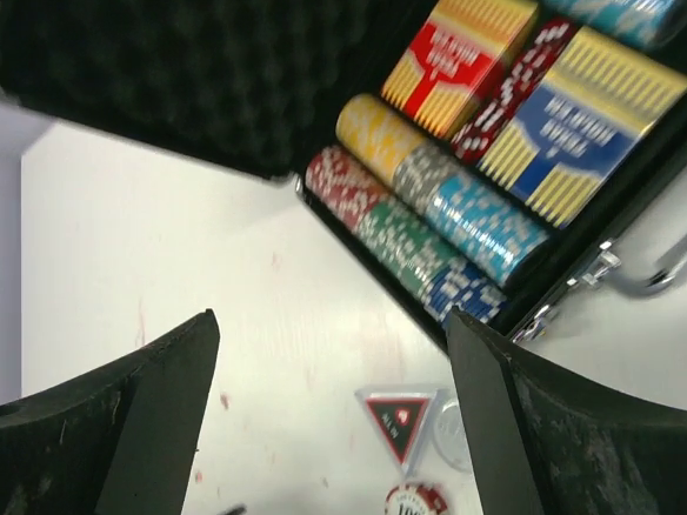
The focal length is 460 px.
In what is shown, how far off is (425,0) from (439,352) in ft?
0.797

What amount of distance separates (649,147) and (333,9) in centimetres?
21.1

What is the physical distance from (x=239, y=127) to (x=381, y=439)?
9.91 inches

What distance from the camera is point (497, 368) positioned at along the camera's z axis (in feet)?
0.317

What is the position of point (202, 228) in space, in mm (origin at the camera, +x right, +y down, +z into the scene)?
(-153, -31, 505)

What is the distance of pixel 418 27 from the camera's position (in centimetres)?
32.0

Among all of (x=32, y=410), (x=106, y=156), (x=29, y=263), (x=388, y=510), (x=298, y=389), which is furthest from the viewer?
(x=29, y=263)

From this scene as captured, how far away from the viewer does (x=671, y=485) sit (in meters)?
0.050

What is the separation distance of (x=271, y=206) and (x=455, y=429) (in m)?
0.256

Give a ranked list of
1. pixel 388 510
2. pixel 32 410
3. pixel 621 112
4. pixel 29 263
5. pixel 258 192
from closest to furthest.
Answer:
1. pixel 32 410
2. pixel 621 112
3. pixel 388 510
4. pixel 258 192
5. pixel 29 263

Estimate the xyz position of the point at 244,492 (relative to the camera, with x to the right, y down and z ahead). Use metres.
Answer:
(-0.094, 0.222, 0.434)

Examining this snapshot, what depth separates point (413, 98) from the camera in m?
0.315

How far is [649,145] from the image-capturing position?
228mm

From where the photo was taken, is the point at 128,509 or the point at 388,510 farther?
the point at 388,510

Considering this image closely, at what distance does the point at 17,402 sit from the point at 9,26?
0.215 m

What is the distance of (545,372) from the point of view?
0.296ft

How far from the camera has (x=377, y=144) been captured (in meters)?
0.315

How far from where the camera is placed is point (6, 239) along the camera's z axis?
86.8 centimetres

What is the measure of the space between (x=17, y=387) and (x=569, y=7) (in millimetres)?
985

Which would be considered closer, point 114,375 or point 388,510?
point 114,375

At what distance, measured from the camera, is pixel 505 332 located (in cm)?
26.3

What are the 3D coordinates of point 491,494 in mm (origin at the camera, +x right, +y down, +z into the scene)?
(34, 54, 103)

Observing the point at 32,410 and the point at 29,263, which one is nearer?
the point at 32,410
